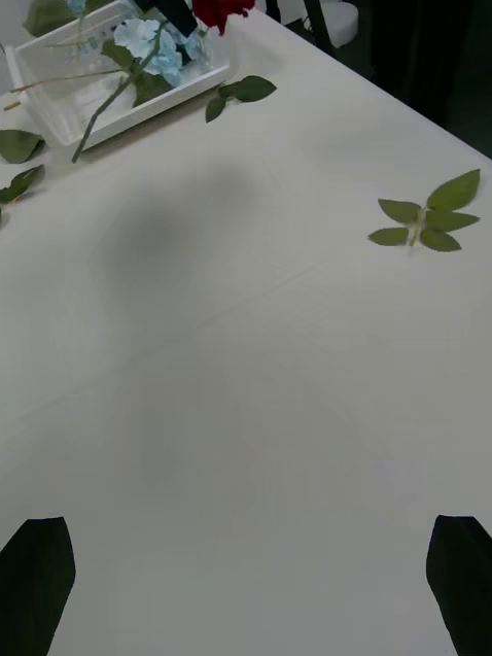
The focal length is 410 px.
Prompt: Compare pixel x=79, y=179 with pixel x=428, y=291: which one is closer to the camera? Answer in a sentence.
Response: From the camera's viewpoint, the closer of pixel x=79, y=179 and pixel x=428, y=291 is pixel x=428, y=291.

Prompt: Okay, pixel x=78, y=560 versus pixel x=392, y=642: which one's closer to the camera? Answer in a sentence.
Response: Of pixel x=78, y=560 and pixel x=392, y=642, the one in front from the camera's view is pixel x=392, y=642.

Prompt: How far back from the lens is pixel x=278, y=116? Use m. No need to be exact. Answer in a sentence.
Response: The picture puts pixel x=278, y=116 at a depth of 0.66 meters.

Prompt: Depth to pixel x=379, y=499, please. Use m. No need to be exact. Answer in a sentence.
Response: The estimated depth of pixel x=379, y=499 from the camera is 0.34 meters.

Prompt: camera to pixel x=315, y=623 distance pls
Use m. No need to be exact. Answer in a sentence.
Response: Seen from the camera, pixel x=315, y=623 lies at a depth of 0.31 meters.

